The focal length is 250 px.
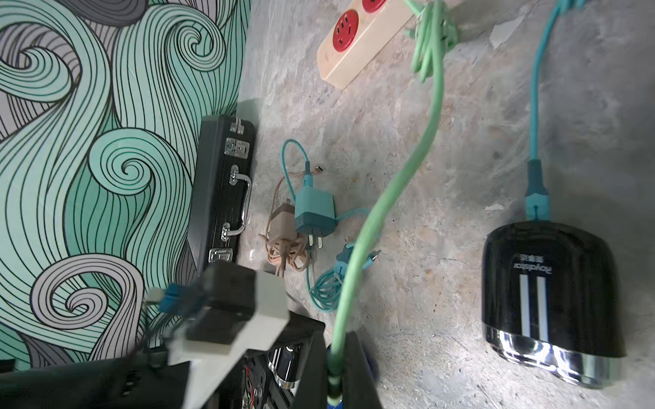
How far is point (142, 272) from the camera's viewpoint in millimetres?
613

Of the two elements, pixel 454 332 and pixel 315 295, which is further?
pixel 315 295

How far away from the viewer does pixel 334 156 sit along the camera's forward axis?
299 mm

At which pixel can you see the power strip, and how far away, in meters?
(355, 42), 0.245 meters

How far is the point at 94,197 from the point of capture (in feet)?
1.74

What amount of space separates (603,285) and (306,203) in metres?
0.22

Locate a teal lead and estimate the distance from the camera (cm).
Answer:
(536, 99), 15.2 cm

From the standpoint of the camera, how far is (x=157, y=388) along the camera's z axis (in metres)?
0.16

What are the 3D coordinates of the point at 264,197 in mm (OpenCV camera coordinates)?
(-111, -13, 443)

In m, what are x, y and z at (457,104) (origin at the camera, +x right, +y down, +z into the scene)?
(0.100, -0.072, 0.190)

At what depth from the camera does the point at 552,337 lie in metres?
0.12

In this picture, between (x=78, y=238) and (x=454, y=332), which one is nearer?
(x=454, y=332)

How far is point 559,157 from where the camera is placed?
14.3cm

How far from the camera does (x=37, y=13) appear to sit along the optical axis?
0.43 m

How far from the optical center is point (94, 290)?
22.34 inches

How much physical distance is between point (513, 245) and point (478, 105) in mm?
99

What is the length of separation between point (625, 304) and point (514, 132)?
0.335ft

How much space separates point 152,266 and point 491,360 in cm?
70.9

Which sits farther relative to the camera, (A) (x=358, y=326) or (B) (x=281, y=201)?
(B) (x=281, y=201)
